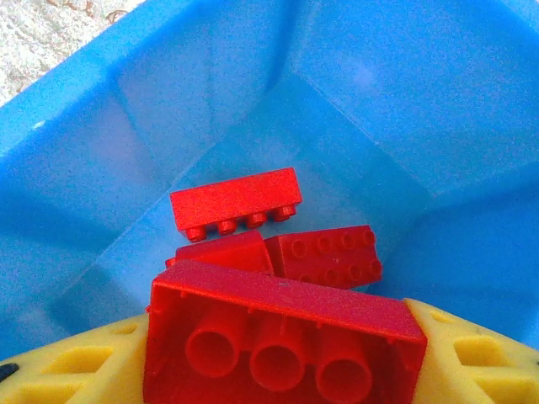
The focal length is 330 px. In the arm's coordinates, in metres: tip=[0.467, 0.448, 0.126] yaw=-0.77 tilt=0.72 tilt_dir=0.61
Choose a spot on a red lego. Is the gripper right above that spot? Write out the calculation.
Red lego: pixel (217, 205)
Where the gripper would land: (274, 326)
Gap right in the picture ≈ -0.017 m
Gap up in the picture ≈ 0.050 m
Picture right, in the arm's axes = (cos(yaw), sin(yaw)) = (cos(-0.77), sin(-0.77)) = (0.718, -0.696)
Picture up, in the arm's axes = (-sin(yaw), cos(yaw)) = (0.696, 0.718)
Move = gap right × picture right + gap up × picture up = -0.017 × (0.718, -0.696) + 0.050 × (0.696, 0.718) = (0.023, 0.048) m
New position = tip + move = (0.467, 0.448) + (0.023, 0.048) = (0.490, 0.496) m
Length of the move = √(0.023² + 0.048²) = 0.053 m
Lined up (within 0.02 m)? 0.053 ≥ 0.02, so no
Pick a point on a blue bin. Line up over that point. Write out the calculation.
Blue bin: pixel (399, 105)
Where the gripper would land: (274, 326)
Gap right in the picture ≈ 0.077 m
Gap up in the picture ≈ 0.103 m
Picture right, in the arm's axes = (cos(yaw), sin(yaw)) = (cos(-0.77), sin(-0.77)) = (0.718, -0.696)
Picture up, in the arm's axes = (-sin(yaw), cos(yaw)) = (0.696, 0.718)
Move = gap right × picture right + gap up × picture up = 0.077 × (0.718, -0.696) + 0.103 × (0.696, 0.718) = (0.127, 0.020) m
New position = tip + move = (0.467, 0.448) + (0.127, 0.020) = (0.594, 0.468) m
Length of the move = √(0.127² + 0.020²) = 0.129 m
Lined up before the move (within 0.02 m)? 0.129 ≥ 0.02, so no
